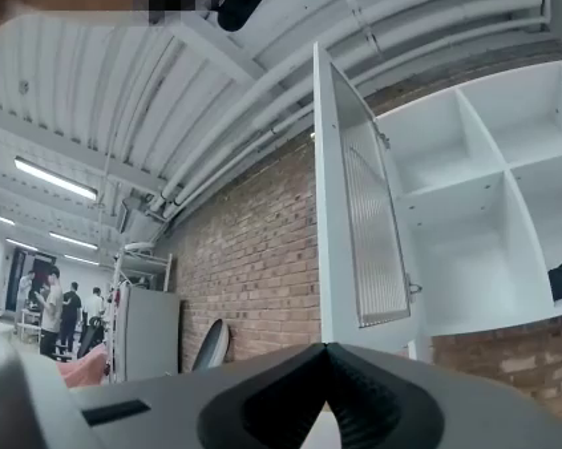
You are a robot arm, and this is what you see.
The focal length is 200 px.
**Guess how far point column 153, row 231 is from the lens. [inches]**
130.1 inches

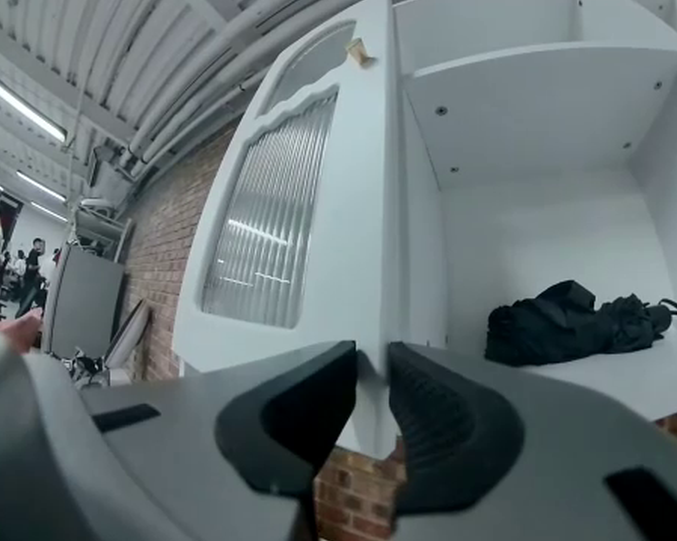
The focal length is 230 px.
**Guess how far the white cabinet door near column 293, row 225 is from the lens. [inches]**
8.0 inches

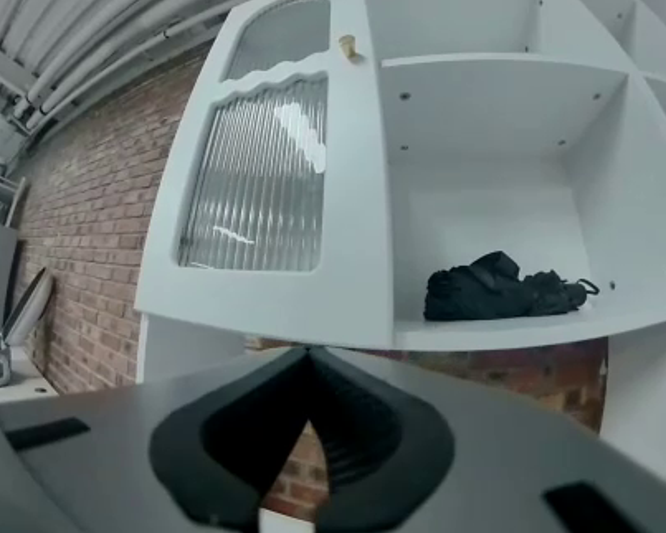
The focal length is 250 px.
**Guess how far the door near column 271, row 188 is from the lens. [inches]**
9.8 inches

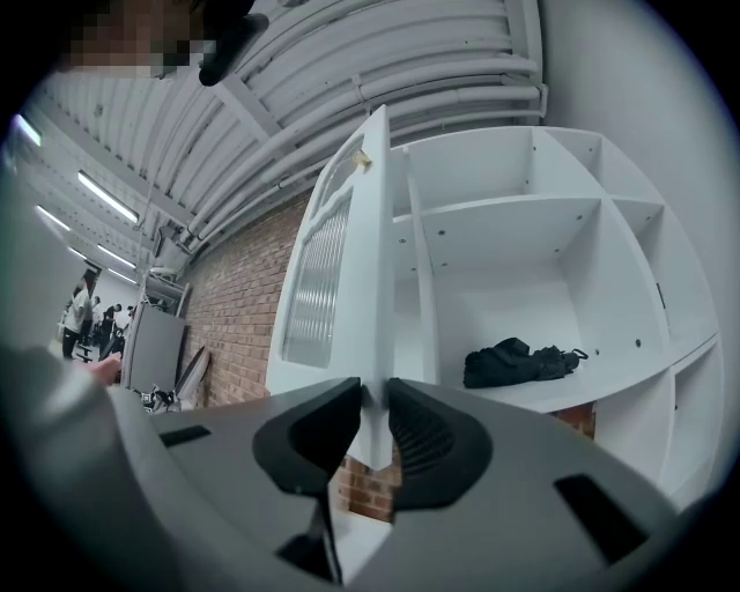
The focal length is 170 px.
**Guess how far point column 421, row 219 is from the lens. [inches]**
12.0 inches

